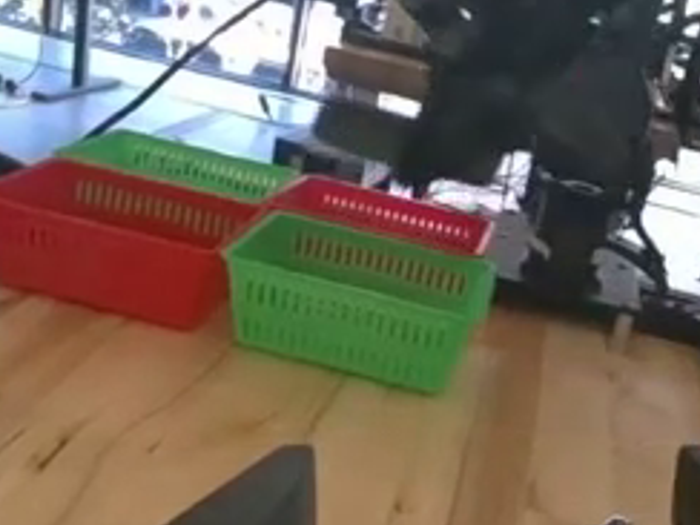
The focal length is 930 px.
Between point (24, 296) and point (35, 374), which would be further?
point (24, 296)

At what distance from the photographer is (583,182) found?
0.686 metres

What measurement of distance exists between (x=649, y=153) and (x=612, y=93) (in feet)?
0.190

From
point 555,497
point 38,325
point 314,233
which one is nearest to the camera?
point 555,497

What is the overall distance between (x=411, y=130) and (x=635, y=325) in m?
0.277

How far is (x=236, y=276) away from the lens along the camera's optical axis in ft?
1.748

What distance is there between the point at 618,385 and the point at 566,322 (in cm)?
10.5

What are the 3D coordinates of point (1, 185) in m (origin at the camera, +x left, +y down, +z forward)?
(0.208, -0.046, 0.581)

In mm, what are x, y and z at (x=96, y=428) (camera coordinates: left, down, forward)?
(119, 79, 447)

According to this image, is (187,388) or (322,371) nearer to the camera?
(187,388)

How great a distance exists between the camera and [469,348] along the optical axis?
61.8cm

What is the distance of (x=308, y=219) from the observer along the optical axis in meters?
0.625

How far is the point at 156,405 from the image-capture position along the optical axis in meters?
0.477

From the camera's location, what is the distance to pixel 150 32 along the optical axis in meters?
4.277

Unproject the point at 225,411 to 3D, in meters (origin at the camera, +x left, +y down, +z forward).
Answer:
(0.063, 0.077, 0.483)

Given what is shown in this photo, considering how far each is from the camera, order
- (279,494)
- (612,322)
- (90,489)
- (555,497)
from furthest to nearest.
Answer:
(612,322)
(555,497)
(90,489)
(279,494)

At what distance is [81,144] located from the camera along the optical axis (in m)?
0.695

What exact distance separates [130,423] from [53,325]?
0.115m

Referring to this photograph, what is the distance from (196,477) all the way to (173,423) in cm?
4.7

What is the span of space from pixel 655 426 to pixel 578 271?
0.584ft

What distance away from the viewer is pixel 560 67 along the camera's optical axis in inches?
19.53

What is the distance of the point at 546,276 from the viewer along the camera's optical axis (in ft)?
2.335

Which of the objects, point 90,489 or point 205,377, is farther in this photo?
point 205,377
